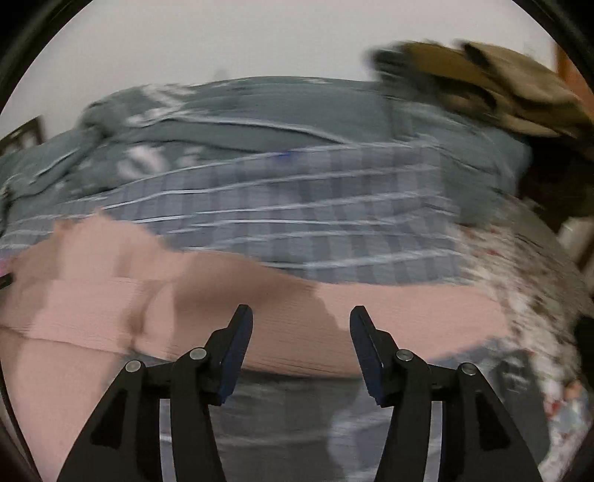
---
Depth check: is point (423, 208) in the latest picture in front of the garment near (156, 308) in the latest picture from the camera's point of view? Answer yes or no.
no
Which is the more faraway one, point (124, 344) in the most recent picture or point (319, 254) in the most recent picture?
point (319, 254) in the most recent picture
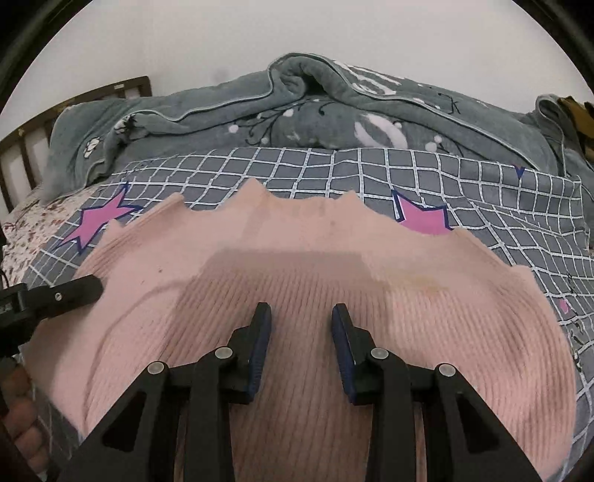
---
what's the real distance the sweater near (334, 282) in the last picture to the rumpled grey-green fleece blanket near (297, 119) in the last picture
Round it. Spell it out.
thirty-two centimetres
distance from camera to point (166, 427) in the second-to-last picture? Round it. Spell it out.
ten centimetres
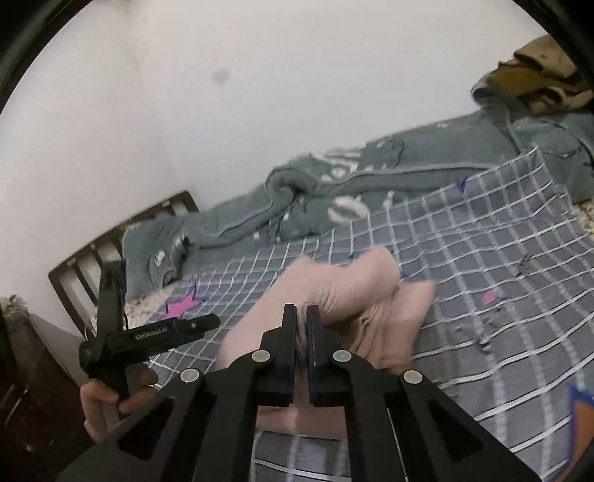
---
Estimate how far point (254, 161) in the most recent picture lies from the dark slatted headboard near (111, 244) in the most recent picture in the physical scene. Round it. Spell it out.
eighty-three centimetres
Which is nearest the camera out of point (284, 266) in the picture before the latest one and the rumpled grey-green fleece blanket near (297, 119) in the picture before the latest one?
point (284, 266) in the picture before the latest one
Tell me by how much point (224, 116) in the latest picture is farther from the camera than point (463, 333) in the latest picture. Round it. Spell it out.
seventy-six centimetres
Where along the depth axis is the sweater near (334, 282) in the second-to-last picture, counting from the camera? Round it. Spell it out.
fourteen centimetres
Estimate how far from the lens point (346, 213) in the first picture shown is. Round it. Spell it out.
thirty centimetres
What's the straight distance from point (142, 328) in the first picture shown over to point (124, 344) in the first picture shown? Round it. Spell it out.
two centimetres
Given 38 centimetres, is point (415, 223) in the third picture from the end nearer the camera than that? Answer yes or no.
yes
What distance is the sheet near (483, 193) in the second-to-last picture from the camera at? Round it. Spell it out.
twenty-seven centimetres
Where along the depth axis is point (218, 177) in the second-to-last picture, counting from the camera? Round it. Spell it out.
thirty-one centimetres
